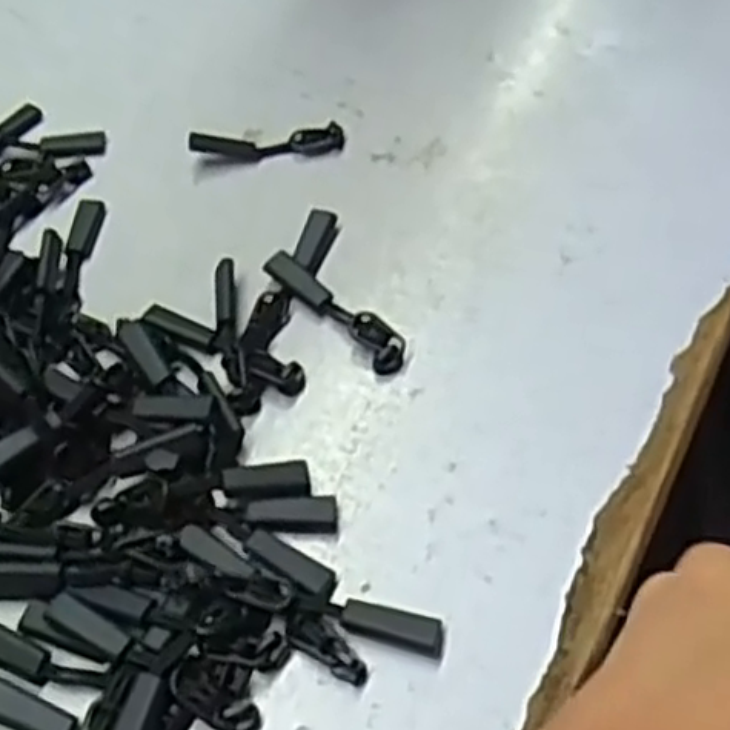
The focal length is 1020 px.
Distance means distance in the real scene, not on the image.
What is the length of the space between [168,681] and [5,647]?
0.04 m

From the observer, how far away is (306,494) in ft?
0.90

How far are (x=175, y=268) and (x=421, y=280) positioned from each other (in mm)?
79

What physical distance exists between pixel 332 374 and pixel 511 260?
0.07 m

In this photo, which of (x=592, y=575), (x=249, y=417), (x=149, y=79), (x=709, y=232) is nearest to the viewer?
(x=592, y=575)

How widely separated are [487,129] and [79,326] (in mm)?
157

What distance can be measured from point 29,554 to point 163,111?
0.18 meters

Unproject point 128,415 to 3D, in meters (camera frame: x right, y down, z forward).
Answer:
(-0.067, 0.014, 0.283)

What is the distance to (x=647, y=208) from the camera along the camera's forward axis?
33.4 centimetres

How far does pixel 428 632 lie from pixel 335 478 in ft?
0.16

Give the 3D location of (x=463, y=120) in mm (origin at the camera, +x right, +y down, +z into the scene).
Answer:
(35, -87, 359)

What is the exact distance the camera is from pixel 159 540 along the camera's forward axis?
10.34 inches

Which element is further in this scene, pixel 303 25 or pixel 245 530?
pixel 303 25

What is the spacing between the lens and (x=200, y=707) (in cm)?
24.0

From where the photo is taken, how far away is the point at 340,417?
0.958ft

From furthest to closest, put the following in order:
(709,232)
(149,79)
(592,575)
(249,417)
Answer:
1. (149,79)
2. (709,232)
3. (249,417)
4. (592,575)

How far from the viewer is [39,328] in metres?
0.31

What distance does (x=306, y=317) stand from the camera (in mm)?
312

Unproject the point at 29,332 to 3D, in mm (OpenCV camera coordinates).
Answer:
(-103, -10, 306)

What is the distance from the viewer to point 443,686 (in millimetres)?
249

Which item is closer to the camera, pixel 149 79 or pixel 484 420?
pixel 484 420

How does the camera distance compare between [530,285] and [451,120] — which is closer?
[530,285]

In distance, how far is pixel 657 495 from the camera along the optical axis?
0.919 feet
